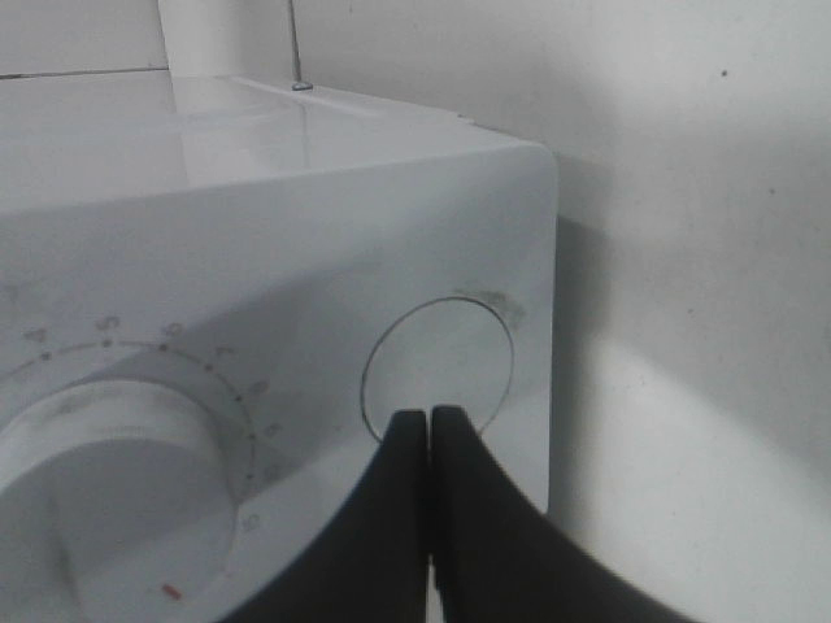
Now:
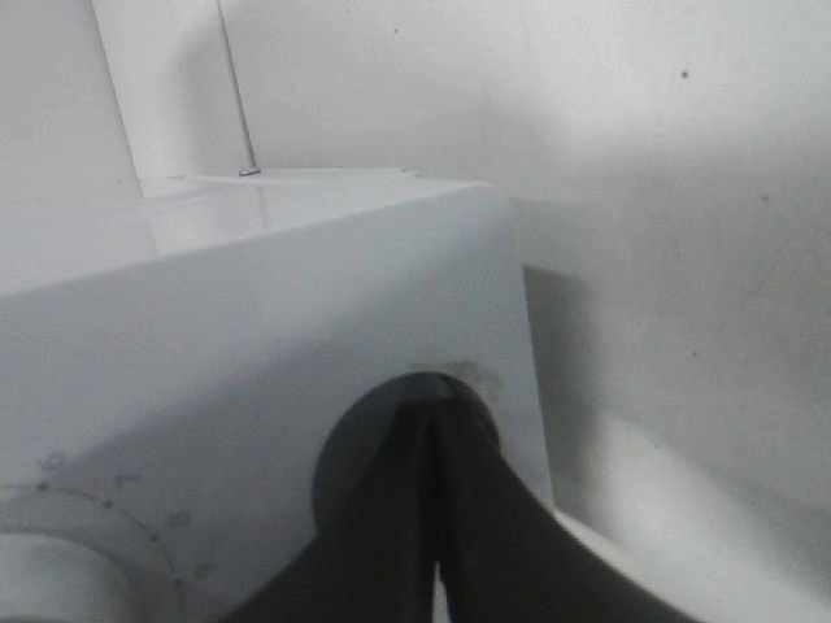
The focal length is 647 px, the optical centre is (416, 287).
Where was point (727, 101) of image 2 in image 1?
[756, 104]
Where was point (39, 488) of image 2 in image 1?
[160, 348]
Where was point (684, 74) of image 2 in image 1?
[724, 73]
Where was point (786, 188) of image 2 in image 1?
[789, 186]
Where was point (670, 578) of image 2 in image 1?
[637, 488]
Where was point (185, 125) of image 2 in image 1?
[227, 20]
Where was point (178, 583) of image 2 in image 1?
[252, 436]
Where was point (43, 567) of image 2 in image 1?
[163, 408]
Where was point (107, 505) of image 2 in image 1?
[207, 368]
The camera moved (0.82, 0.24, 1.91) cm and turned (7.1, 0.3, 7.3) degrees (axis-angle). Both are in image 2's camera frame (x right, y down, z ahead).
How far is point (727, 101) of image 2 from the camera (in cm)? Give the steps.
In image 1: (756, 104)
Lens distortion: small
Corrected for the turn = (756, 104) rotated by (-7.1, -0.3, -7.3) degrees = (721, 149)
Disparity in y = 149 − 101 = 48 px
Pixels from centre = 149 − 287 = -138 px
Depth = (focal length × move down − pixels from centre × move ahead) ÷ disparity = (647 × 0.24 − (-138) × 1.91) ÷ 48 = (155.28 − (-263.58)) ÷ 48 = 418.86 ÷ 48 = 8.7 cm
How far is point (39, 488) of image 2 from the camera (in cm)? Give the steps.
In image 1: (160, 348)
Lens distortion: small
Corrected for the turn = (160, 348) rotated by (-7.1, -0.3, -7.3) degrees = (165, 464)
Disparity in x = 165 − 39 = 126 px
Pixels from centre = 165 − 416 = -251 px
Depth = (focal length × move right − pixels from centre × move ahead) ÷ disparity = (647 × 0.82 − (-251) × 1.91) ÷ 126 = (530.54 − (-479.41)) ÷ 126 = 1009.95 ÷ 126 = 8.0 cm
